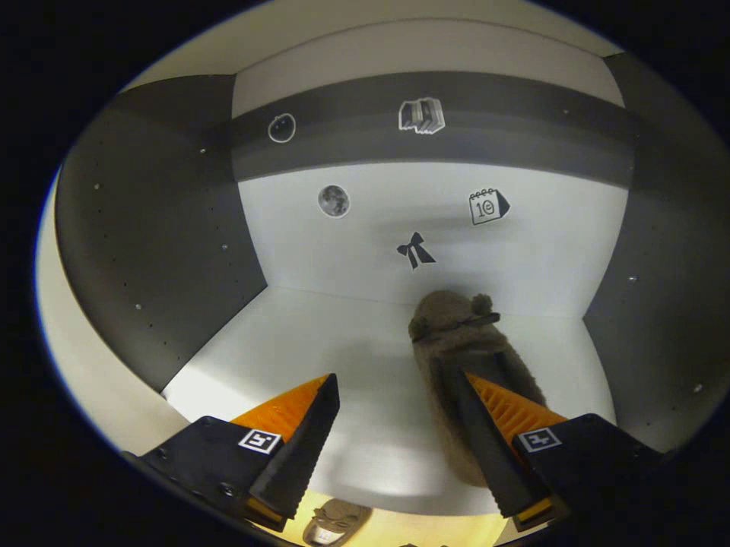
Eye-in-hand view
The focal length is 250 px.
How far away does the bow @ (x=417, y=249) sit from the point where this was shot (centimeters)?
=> Its depth is about 26.9 cm.
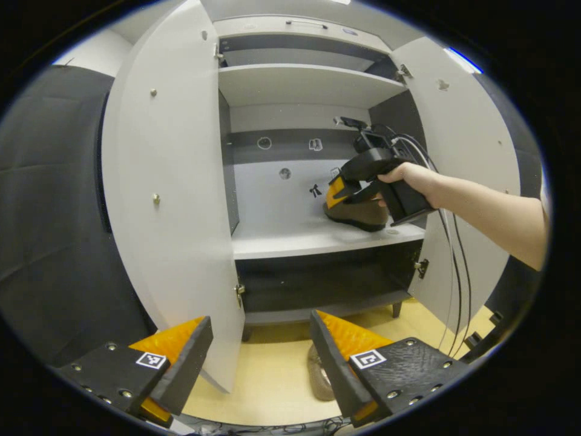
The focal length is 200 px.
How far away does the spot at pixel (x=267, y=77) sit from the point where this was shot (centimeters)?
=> Its depth is about 37.7 cm.
